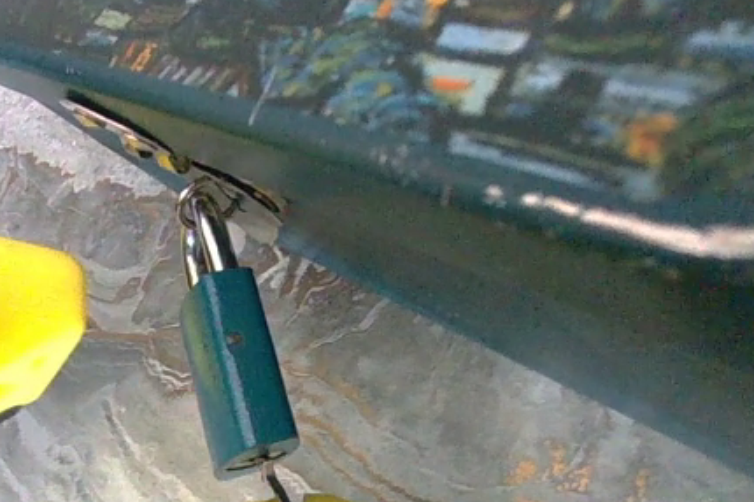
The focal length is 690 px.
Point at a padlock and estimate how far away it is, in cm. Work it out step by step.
Pixel: (237, 376)
Endpoints: (184, 337), (264, 316)
Size in the image = sqrt((264 - 184)^2 + (337 - 316)^2) = 83 px
Real size: about 1.1 cm
Distance from the camera = focal length * real size / size in the image = 690 * 1.1 / 83 = 9.1 cm
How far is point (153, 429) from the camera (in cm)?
15.9
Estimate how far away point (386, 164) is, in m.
0.054
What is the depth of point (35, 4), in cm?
10.5
